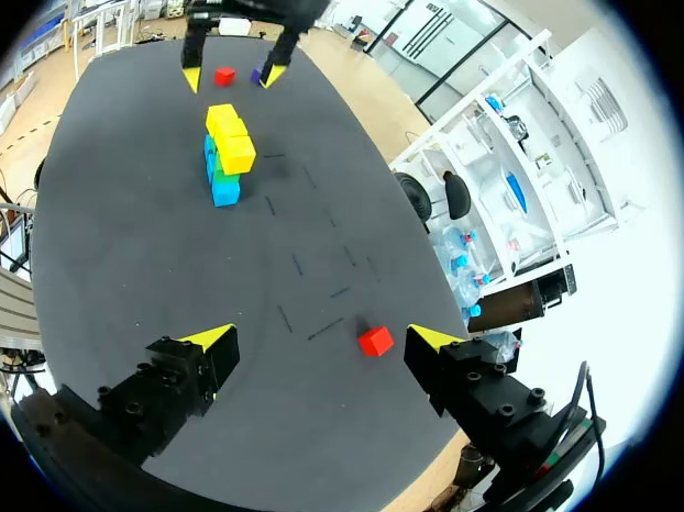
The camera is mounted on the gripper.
Which is further off, point <246, 344> or point <451, 175>?
point <451, 175>
Okay, point <374, 73> versus point <136, 187>: which one's closer to the camera?
point <136, 187>
Length of the straight line joining point <288, 295> and point <428, 212>?
~1.093 metres
Is point <383, 238> nearer the camera than point <288, 295>, or is it the reverse?
point <288, 295>
What's the z-distance of point <428, 212> from the camera?
~1.188 metres
